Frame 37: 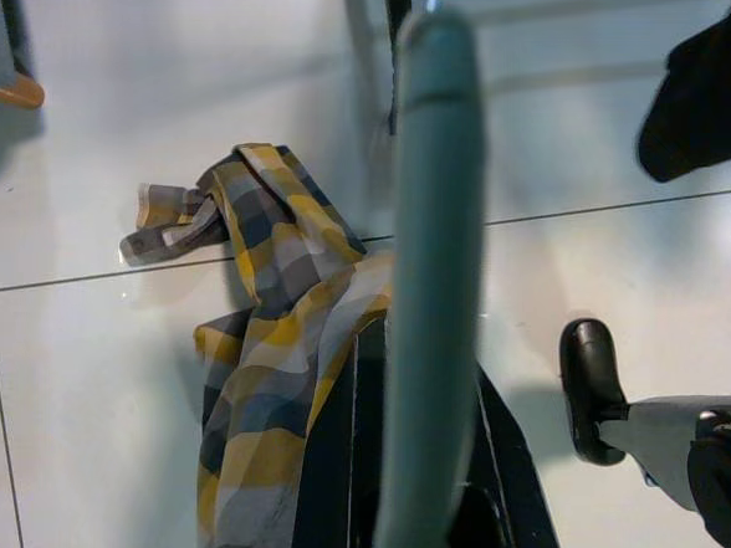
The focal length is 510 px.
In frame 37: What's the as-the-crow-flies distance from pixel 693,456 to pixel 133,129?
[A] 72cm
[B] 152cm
A
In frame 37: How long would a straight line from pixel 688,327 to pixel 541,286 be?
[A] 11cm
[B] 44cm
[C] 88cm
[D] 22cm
D
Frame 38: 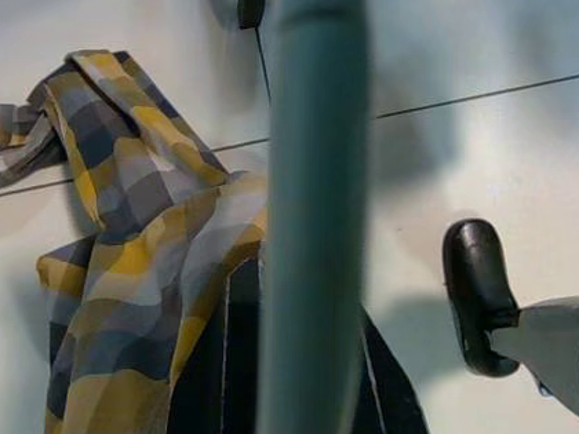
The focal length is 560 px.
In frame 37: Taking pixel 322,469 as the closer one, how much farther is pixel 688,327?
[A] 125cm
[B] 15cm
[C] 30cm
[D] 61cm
D
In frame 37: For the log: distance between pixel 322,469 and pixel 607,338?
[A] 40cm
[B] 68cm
B
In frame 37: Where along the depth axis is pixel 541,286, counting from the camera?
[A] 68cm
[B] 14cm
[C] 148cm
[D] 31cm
A
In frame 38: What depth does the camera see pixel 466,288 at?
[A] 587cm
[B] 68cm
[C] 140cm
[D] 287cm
B
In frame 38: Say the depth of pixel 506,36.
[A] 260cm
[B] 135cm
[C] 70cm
C
